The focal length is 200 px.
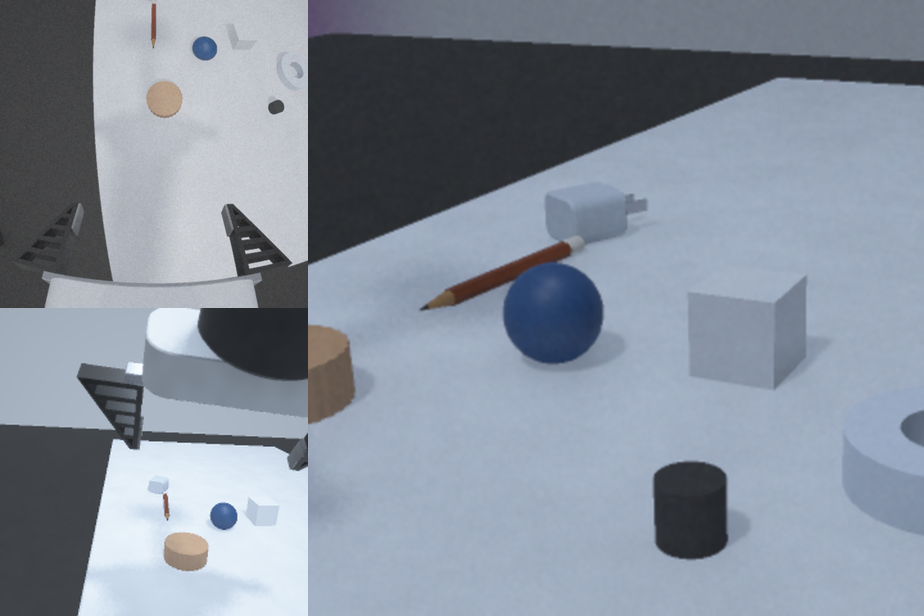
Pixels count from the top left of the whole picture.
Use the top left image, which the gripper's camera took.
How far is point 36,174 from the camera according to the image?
0.990 metres

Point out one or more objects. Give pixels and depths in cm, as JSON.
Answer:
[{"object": "cube", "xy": [242, 36], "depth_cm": 25.5}, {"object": "cylinder", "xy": [276, 107], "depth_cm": 26.7}, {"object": "cap", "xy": [164, 99], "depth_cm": 27.8}, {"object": "ball", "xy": [204, 48], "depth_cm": 25.7}, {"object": "pencil", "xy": [153, 22], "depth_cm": 29.0}]

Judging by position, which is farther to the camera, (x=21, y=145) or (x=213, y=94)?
(x=21, y=145)

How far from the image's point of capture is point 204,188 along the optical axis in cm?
29.8

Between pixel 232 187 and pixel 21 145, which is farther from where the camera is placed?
pixel 21 145

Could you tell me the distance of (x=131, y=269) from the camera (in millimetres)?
308

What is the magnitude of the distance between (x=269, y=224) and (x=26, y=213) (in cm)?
123.2

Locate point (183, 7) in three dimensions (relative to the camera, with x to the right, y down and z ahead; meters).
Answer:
(0.055, -0.269, 0.294)

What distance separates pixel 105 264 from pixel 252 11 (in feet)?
3.999

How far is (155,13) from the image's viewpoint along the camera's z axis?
11.40 inches

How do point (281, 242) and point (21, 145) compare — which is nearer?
point (281, 242)

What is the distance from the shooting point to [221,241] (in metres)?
0.297

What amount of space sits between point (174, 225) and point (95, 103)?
9.25 inches

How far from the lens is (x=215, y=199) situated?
297 mm

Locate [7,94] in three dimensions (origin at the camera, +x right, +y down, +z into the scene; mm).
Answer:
(-946, -389, 1000)

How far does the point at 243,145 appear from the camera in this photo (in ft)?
0.959

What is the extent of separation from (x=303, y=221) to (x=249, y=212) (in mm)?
127

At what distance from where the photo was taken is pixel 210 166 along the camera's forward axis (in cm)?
29.6
